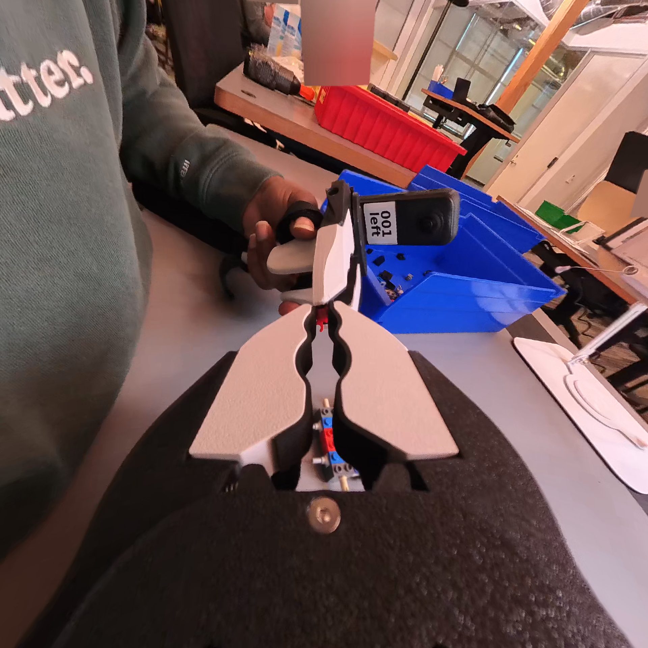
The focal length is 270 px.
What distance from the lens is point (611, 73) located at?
3664mm

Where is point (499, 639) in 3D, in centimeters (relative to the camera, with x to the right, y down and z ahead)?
(2.4, 4.3, 3.7)

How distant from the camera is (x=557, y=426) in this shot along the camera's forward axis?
33.4cm

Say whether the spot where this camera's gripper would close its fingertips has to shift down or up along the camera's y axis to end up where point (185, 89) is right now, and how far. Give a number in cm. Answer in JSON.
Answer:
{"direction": "up", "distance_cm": 66.0}

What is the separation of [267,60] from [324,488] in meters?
1.013

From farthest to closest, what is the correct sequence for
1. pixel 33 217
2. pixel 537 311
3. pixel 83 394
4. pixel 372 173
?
1. pixel 372 173
2. pixel 537 311
3. pixel 83 394
4. pixel 33 217

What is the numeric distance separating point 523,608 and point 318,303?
0.119 m

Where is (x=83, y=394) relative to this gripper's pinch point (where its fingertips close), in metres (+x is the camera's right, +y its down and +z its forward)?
(-0.131, 0.047, 0.005)

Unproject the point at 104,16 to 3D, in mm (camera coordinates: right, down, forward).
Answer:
(-111, -156, 138)

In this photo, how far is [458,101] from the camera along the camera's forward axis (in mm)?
2926

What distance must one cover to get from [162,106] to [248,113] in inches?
15.10

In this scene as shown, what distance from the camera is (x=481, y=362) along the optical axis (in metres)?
0.366

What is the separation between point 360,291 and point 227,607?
19.3cm

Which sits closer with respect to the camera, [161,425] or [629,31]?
[161,425]

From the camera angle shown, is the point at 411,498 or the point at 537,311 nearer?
the point at 411,498

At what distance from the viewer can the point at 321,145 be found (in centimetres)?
64.9

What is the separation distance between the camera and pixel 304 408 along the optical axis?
7.4 cm

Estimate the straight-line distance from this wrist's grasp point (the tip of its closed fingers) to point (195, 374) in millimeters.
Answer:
120

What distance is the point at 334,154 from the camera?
66.4cm

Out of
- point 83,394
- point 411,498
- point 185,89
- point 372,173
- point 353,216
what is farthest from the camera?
point 185,89

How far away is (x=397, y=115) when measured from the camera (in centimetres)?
67.9

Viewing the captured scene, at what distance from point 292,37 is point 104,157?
1.540 m

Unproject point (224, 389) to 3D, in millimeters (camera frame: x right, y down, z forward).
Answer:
(-29, 19, 80)

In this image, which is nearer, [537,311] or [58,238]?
[58,238]

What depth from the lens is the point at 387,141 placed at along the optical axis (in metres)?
0.730

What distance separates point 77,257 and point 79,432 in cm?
9.2

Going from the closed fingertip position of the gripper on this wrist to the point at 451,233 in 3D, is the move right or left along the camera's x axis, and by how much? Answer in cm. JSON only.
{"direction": "right", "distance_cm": 10.8}
